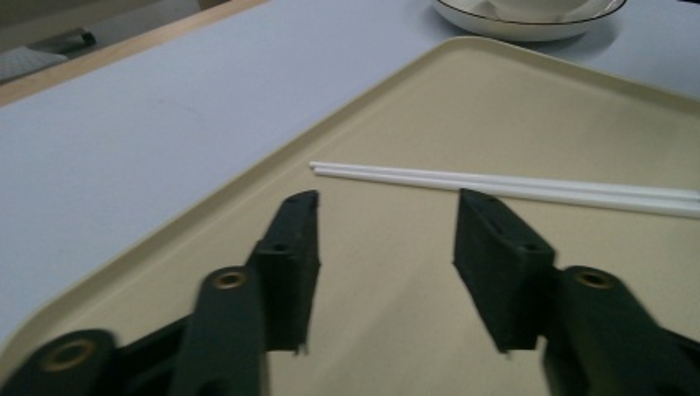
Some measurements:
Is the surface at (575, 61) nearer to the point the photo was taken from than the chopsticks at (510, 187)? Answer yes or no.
No.
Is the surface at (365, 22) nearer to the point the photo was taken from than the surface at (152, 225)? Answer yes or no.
No.
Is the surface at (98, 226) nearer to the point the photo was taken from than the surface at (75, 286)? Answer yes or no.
No.
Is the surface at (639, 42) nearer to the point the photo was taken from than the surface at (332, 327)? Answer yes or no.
No.
